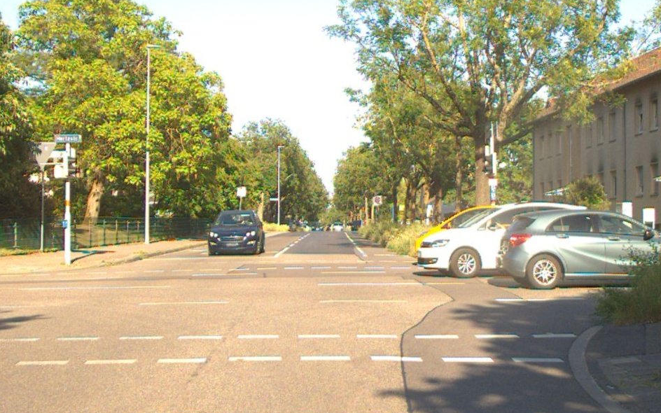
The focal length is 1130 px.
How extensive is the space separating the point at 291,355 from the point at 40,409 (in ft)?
10.5

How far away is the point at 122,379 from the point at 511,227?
40.2ft

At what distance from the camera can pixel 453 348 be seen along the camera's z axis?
12154 millimetres

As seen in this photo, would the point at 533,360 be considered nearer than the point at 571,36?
Yes

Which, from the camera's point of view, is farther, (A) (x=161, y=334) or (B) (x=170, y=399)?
(A) (x=161, y=334)

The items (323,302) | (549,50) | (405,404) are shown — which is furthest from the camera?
(549,50)

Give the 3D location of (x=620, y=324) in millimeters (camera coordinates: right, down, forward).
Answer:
(3551, 1379, 13751)

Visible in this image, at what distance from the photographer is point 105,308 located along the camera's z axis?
58.3 ft

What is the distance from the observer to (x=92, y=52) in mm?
60742

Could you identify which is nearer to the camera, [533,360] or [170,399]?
[170,399]

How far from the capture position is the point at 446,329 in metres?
13.9

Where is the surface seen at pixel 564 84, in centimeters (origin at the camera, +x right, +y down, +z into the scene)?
(718, -357, 3446)

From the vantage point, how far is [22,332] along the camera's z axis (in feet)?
46.6

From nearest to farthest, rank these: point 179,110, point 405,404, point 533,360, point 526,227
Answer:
point 405,404
point 533,360
point 526,227
point 179,110

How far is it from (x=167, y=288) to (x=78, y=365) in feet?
35.9

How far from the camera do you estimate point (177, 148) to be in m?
56.5

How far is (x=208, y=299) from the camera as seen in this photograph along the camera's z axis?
19.1 m

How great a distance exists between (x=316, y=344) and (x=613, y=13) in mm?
31543

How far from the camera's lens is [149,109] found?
5201 centimetres

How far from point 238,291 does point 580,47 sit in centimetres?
1944

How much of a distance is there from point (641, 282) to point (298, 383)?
6239mm

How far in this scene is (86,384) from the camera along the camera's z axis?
976 centimetres

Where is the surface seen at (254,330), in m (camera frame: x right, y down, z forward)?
(-0.93, 1.45, 13.87)
